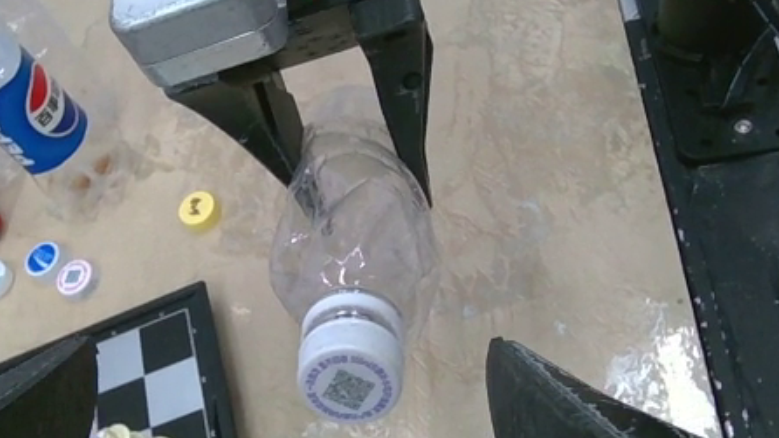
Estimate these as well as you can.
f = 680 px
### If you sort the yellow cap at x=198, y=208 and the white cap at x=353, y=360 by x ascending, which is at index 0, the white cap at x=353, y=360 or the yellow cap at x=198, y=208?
the yellow cap

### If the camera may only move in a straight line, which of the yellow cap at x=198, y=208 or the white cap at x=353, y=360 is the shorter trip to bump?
the white cap

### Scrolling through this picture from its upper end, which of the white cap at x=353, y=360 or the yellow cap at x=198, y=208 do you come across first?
the yellow cap

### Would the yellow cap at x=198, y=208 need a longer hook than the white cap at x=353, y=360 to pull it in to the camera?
yes

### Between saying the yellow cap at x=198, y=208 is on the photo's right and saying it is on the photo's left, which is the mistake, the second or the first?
the first

